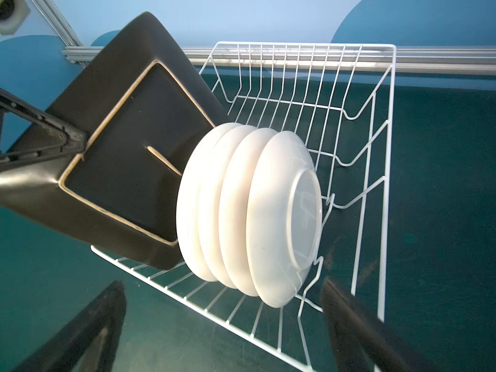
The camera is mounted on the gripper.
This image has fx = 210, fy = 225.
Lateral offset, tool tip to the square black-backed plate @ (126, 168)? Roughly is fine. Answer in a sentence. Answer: The left/right gap between the gripper fingers and the square black-backed plate measures 84 mm left.
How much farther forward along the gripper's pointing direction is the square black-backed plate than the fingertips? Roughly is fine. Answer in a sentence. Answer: The approach-axis offset between the TCP and the square black-backed plate is 113 mm.
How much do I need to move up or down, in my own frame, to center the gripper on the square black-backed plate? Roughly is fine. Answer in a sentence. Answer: Measured in the wrist cam image, the square black-backed plate's vertical distance from the end effector's aim line is 1 mm up.
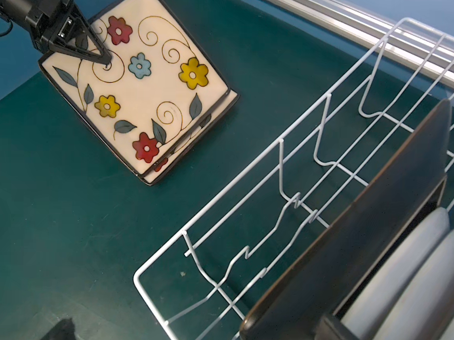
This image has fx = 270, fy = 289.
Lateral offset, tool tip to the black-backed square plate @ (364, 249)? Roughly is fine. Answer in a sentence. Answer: The left/right gap between the gripper fingers and the black-backed square plate @ (364, 249) measures 102 mm right.
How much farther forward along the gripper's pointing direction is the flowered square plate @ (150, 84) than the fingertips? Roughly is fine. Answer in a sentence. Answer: The approach-axis offset between the TCP and the flowered square plate @ (150, 84) is 373 mm.
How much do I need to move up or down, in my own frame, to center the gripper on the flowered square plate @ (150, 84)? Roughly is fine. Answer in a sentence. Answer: Measured in the wrist cam image, the flowered square plate @ (150, 84)'s vertical distance from the end effector's aim line is 22 mm up.
